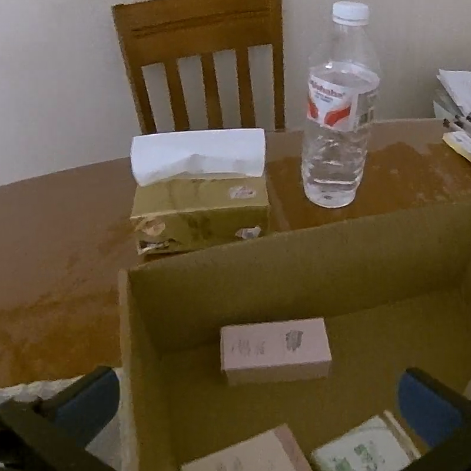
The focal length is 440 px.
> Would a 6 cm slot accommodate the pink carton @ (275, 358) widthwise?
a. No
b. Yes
b.
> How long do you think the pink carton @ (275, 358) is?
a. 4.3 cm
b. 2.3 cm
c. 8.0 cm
c.
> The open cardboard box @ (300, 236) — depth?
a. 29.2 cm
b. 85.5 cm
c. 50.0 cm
a.
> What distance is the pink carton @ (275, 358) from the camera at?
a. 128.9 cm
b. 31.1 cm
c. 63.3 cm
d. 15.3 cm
b.
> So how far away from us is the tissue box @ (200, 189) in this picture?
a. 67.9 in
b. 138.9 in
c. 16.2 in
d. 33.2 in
c.
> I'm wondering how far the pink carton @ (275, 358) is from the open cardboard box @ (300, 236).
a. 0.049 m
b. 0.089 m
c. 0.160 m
b.
